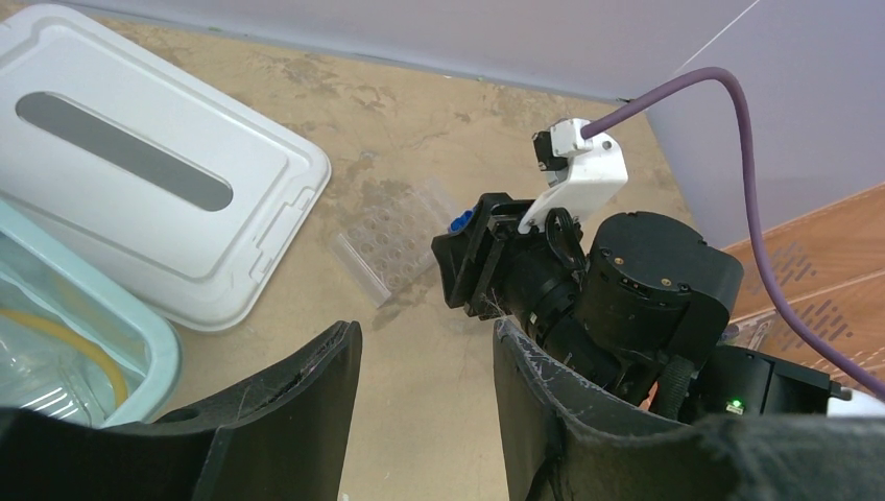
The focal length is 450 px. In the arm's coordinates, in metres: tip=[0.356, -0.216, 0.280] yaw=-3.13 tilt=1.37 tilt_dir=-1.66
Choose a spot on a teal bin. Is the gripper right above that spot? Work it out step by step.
Teal bin: pixel (64, 346)
Going straight down, the gripper lands at: (299, 432)
Error right in the picture ≈ -0.160 m
Error up in the picture ≈ 0.040 m
Picture right, in the arm's axes = (cos(yaw), sin(yaw)) = (cos(-3.13), sin(-3.13)) = (-1.000, -0.012)
Picture up, in the arm's axes = (-sin(yaw), cos(yaw)) = (0.012, -1.000)
Move = error right × picture right + error up × picture up = -0.160 × (-1.000, -0.012) + 0.040 × (0.012, -1.000) = (0.160, -0.038) m
Goal = tip + move = (0.356, -0.216) + (0.160, -0.038) = (0.516, -0.254) m
Length of the move = √(0.160² + (-0.038)²) = 0.164 m
Lined up (within 0.02 m)? 0.164 ≥ 0.02, so no
